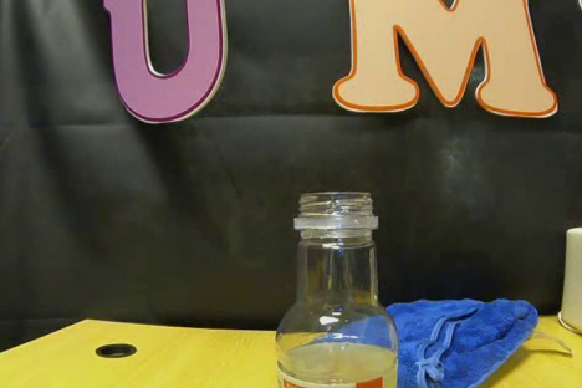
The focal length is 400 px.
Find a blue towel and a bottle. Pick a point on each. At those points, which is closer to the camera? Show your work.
Blue towel: pixel (463, 335), depth ≈ 35.0 cm
Bottle: pixel (336, 328), depth ≈ 15.8 cm
Comparison: 15.8 < 35.0
Closer to the camera: bottle
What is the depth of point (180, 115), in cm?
53.6
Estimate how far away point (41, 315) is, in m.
0.57
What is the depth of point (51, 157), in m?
0.56
